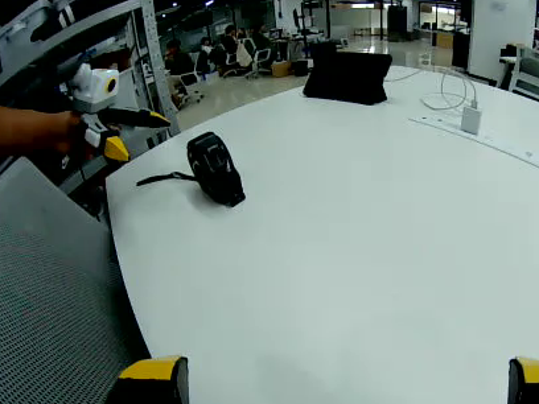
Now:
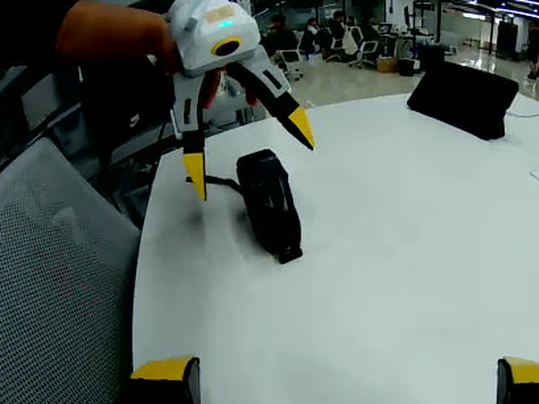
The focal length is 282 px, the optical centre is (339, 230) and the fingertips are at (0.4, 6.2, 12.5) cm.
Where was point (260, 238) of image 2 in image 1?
[213, 195]
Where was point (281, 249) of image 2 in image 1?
[230, 198]
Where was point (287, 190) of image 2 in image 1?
[227, 155]
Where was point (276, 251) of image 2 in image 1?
[227, 201]
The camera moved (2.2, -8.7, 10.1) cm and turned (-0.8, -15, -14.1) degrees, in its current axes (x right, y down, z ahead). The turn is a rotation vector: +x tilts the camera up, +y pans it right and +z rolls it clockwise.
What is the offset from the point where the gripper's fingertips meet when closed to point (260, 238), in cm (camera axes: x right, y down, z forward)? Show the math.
Match in image 1: (213, 195)
Lens distortion: too large to triangulate
Depth ≈ 27.1 cm
Right of the camera ≈ -7.8 cm
Down from the camera ≈ 0.7 cm
From the fingertips = (right, down, depth) − fingertips = (-7.8, 0.7, 27.1) − (0.4, 6.2, 12.5) = (-8.2, -5.5, 14.6) cm
Between the fingers? no
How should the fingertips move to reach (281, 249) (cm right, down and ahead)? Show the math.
Match in image 1: (230, 198)
Lens distortion: too large to triangulate
Depth ≈ 26.4 cm
Right of the camera ≈ -5.6 cm
Down from the camera ≈ 1.8 cm
From the fingertips = (right, down, depth) − fingertips = (-5.6, 1.8, 26.4) − (0.4, 6.2, 12.5) = (-6.0, -4.4, 13.9) cm
Between the fingers? no
